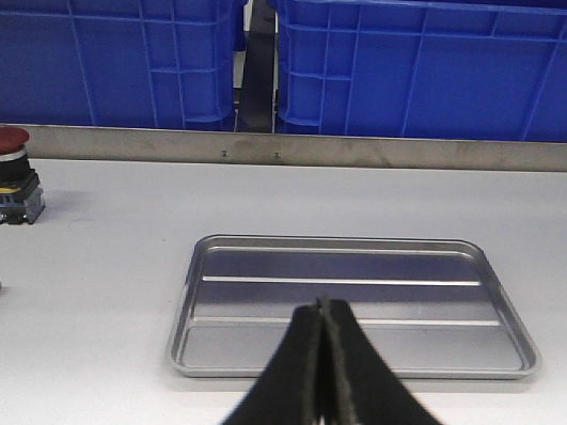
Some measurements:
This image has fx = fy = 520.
Q: What lateral offset separates the tray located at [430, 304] from the gripper's fingertips? Give it in centimetres.
A: right: 8.3
Q: How far are the tips of the gripper jaws from the red-capped push button located at [1, 141]? Give it in centimetres. Number only.
A: 40.4
Q: Distance the end effector must still advance to come level with the tray? Give it in centimetres. Number only.
A: 24.3
